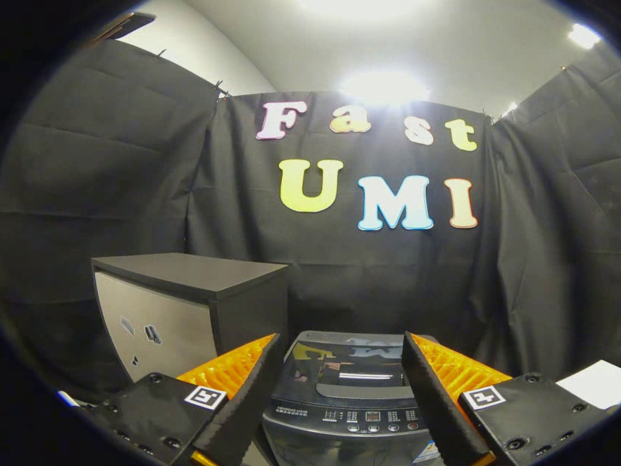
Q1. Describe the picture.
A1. A gripper with two orange-lined fingers faces a dark top-loading washing machine beside a cabinet, with black curtains behind bearing colourful letters.

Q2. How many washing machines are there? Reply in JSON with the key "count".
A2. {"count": 1}

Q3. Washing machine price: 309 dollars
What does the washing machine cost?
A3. The washing machine costs 309 dollars.

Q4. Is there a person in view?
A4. No, there is no person in view.

Q5. Estimate the distance from the camera to the surface at column 439, row 162. Use centimeters. A rough figure will do.
A5. 113 cm

Q6. Estimate depth: the surface at column 481, row 159. Use centimeters. A rough figure will do.
A6. 110 cm

